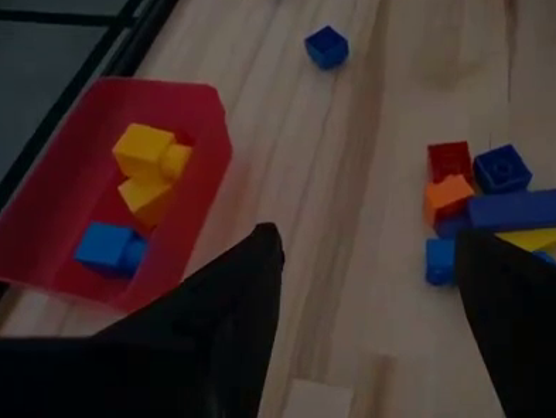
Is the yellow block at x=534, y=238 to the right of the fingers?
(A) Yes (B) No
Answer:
A
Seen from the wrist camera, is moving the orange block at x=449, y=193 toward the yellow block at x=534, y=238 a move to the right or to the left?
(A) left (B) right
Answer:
B
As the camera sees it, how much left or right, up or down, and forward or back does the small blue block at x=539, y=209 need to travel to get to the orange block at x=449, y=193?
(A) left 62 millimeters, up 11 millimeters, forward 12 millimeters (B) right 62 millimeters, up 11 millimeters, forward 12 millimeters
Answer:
A
